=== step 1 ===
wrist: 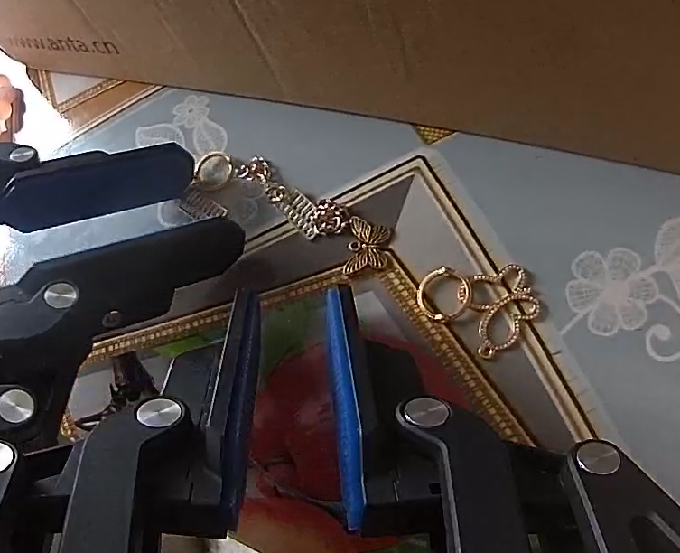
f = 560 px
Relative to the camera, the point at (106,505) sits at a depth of 6.5 cm.
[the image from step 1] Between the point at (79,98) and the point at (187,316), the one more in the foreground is the point at (187,316).
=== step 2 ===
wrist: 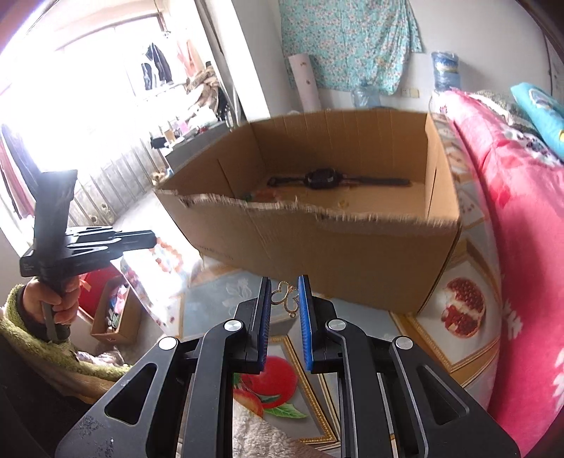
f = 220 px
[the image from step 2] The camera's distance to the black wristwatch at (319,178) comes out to 32.8 cm.
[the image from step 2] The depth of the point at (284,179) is 37.1 cm.
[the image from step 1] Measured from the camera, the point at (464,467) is 7.5 cm away.
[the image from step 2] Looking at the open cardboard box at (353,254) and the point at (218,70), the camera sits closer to the open cardboard box at (353,254).
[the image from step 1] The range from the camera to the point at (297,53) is 15.3 cm.
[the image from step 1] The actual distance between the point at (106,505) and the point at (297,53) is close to 13.2 cm.
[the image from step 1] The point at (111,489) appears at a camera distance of 6.8 cm.
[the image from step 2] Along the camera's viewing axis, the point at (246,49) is 133.4 cm out.
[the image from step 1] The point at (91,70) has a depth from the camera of 21.4 cm.
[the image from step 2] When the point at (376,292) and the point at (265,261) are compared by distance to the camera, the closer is the point at (376,292).
